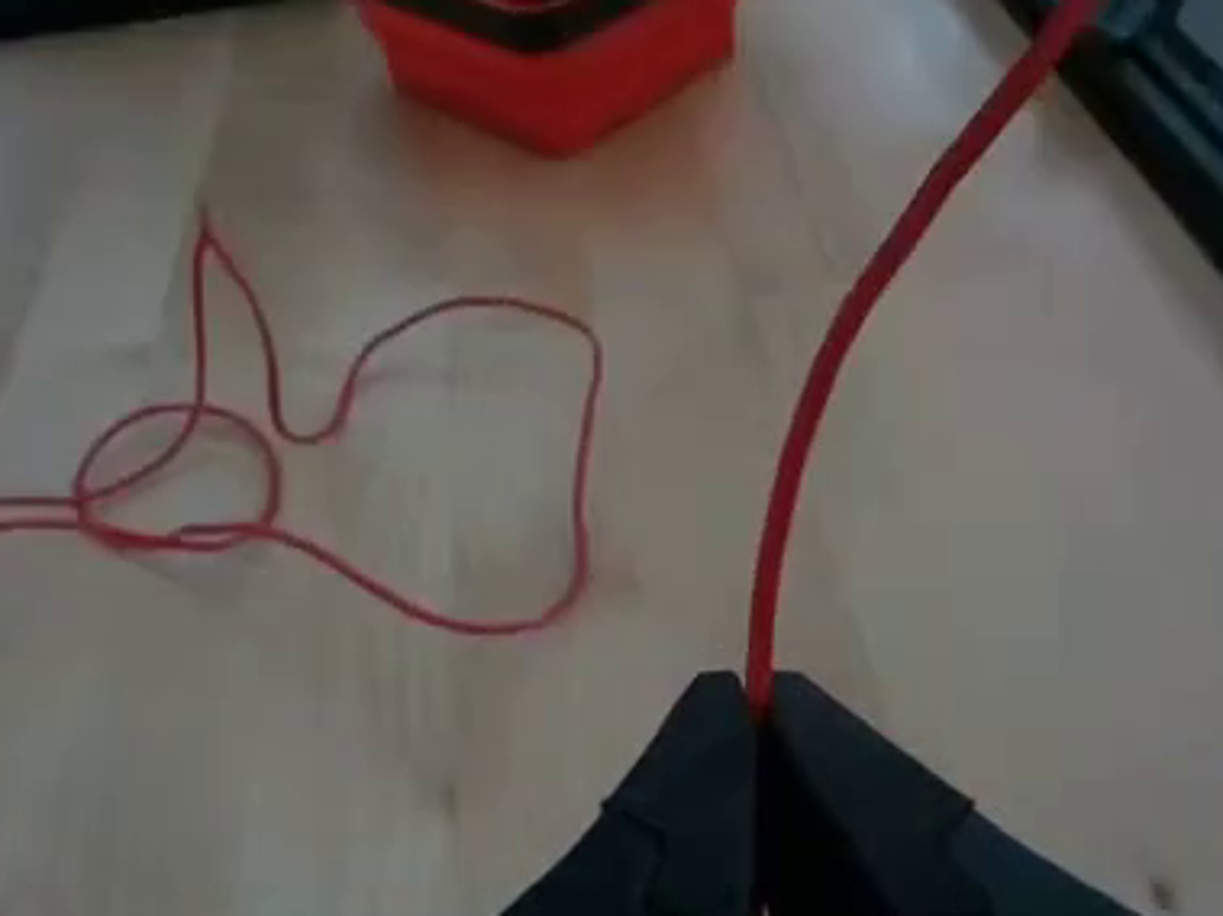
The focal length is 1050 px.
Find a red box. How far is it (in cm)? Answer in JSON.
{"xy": [540, 40], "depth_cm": 31.5}
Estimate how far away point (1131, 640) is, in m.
0.218
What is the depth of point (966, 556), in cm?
23.5
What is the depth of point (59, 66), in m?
0.428
